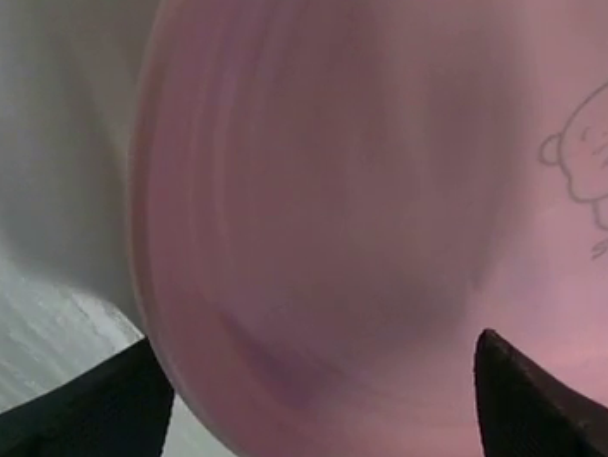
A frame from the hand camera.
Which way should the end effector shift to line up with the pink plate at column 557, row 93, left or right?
Right, I think.

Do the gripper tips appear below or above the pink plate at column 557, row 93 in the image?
The gripper tips appear below the pink plate at column 557, row 93 in the image.

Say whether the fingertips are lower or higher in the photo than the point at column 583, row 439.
In the photo, the fingertips appear higher than the point at column 583, row 439.

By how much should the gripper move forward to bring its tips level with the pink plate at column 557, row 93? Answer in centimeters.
Approx. 1.7 cm.

